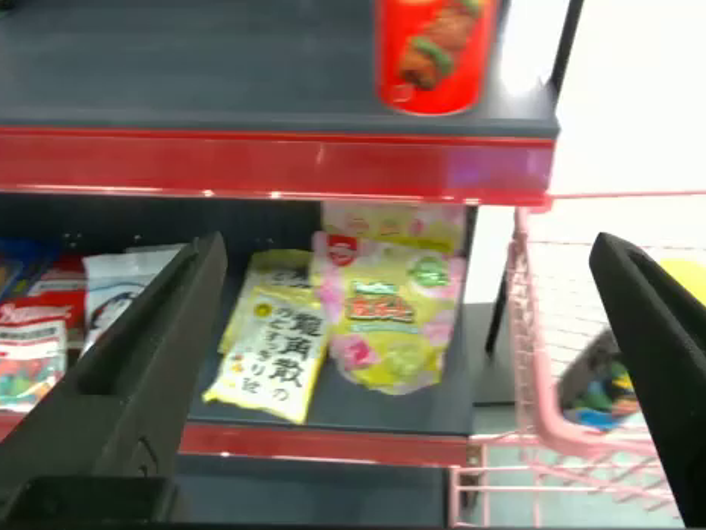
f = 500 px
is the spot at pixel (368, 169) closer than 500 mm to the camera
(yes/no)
yes
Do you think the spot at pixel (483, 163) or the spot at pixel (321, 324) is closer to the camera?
It's the spot at pixel (483, 163).
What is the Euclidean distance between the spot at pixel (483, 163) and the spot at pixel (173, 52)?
The distance is about 262 mm.
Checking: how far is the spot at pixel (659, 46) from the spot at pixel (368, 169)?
Straight line: 2702 mm.
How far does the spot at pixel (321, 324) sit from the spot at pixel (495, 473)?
~586 mm
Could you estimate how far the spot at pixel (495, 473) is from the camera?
Maybe 1018 mm.
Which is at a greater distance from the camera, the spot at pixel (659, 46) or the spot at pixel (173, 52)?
Looks like the spot at pixel (659, 46).
